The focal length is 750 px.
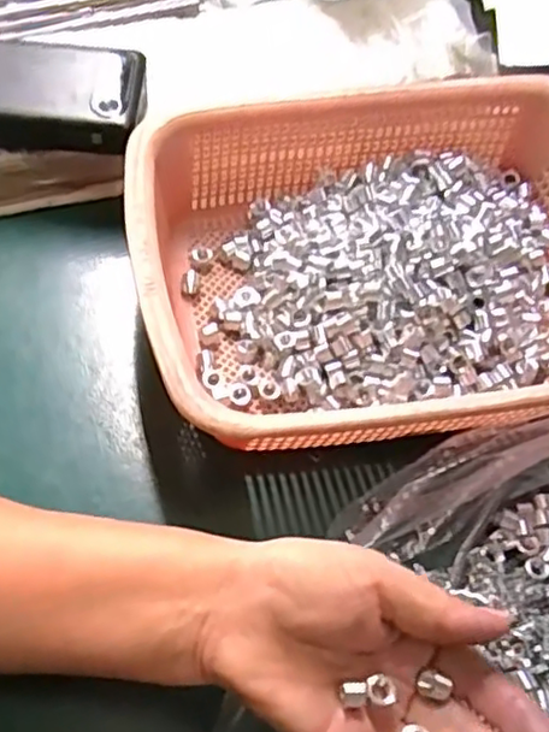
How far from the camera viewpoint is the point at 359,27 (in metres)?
0.568

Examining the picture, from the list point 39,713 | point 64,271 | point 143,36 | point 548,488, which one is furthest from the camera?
point 143,36

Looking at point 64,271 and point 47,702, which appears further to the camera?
point 64,271

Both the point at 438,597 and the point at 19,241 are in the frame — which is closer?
the point at 438,597

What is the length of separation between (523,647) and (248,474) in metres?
0.164

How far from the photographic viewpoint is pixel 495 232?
0.486 metres

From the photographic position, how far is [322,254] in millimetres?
455

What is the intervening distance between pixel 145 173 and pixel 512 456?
0.818 feet

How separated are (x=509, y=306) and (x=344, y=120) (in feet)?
0.485

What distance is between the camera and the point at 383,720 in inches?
12.23

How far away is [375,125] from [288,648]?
0.324 meters

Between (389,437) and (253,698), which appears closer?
(253,698)

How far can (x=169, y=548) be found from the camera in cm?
31.2

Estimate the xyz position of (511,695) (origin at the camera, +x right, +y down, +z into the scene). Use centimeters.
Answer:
(9.6, 13.7, 31.1)

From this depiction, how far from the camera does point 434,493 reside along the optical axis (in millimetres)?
408

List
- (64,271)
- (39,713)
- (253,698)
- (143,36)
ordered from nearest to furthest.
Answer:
(253,698) → (39,713) → (64,271) → (143,36)

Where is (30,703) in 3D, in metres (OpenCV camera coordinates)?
(-0.120, 0.166, 0.342)

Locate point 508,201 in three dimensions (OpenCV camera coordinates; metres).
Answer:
(0.144, -0.100, 0.509)

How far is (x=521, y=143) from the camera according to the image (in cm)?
51.7

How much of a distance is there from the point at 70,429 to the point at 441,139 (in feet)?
0.969

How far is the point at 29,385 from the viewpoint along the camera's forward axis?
429 mm

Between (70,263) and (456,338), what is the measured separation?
24.1 centimetres

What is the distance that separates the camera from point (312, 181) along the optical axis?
50.4 cm
